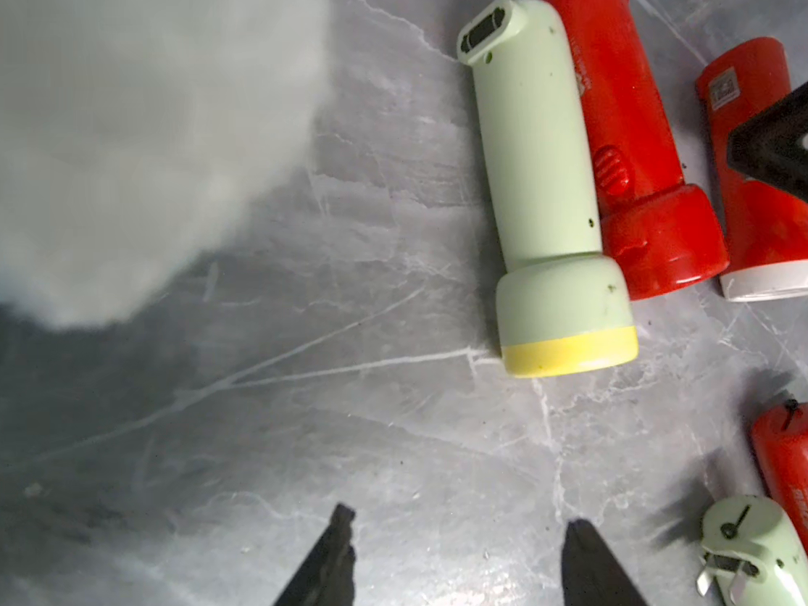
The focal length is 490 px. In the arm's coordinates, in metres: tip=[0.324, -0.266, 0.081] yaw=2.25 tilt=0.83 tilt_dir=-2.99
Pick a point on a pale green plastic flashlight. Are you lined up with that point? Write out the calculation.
Pale green plastic flashlight: at (560, 292)
Spot straight below the gripper: (366, 485)
Gap right in the image ≈ 0.048 m
Gap up in the image ≈ 0.054 m
Image right, in the arm's axes = (cos(yaw), sin(yaw)) = (cos(2.25), sin(2.25)) = (-0.628, 0.778)
Image up, in the arm's axes = (-sin(yaw), cos(yaw)) = (-0.778, -0.628)
Move = gap right * image right + gap up * image up = 0.048 * (-0.628, 0.778) + 0.054 * (-0.778, -0.628) = (-0.072, 0.003) m
New position = tip + move = (0.324, -0.266) + (-0.072, 0.003) = (0.252, -0.263) m
Length of the move = sqrt((-0.072)^2 + 0.003^2) = 0.072 m
Lined up (within 0.02 m)? 0.072 >= 0.02, so no
